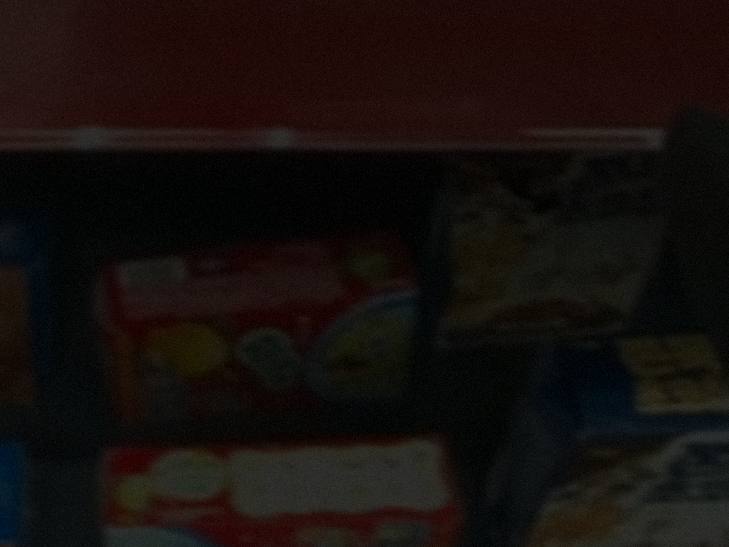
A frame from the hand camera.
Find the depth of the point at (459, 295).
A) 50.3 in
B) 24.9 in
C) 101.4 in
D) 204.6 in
B
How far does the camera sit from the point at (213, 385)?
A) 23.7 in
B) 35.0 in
A
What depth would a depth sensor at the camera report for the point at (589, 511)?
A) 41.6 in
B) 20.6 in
B
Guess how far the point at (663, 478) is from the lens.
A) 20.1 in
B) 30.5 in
A
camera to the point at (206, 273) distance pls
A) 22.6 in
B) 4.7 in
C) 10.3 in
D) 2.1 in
A
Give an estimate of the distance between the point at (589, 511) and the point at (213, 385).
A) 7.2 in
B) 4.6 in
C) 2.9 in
A
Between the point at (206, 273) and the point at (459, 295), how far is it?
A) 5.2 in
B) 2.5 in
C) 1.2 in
A
